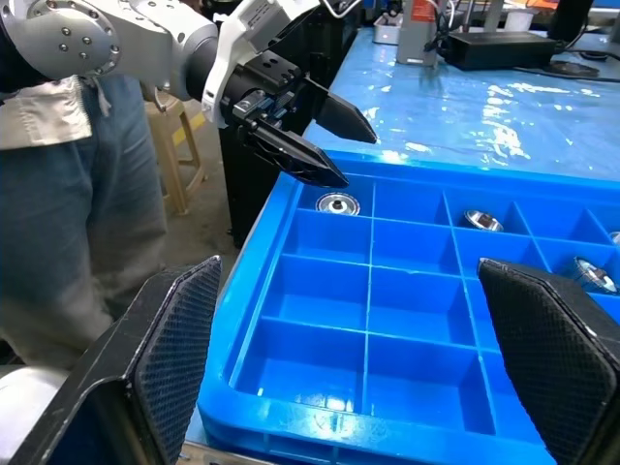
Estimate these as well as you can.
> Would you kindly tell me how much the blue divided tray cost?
I'm afraid the photo doesn't show what the tray cost, so I can't tell.
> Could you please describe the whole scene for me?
A blue tray divided into compartments sits on a table covered with shiny blue sheeting, and a few round metal parts lie in some of its compartments. A white and grey robot arm with a black two-fingered gripper reaches in from the upper left, while two dark gripper fingers frame the view at the bottom. A person in dark trousers stands on the left, and there is some black equipment at the back of the table.
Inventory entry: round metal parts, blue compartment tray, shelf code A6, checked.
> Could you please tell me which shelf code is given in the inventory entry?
The shelf code given in the entry is A6.
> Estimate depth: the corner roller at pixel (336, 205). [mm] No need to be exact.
293
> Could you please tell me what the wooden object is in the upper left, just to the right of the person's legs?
A wooden stool
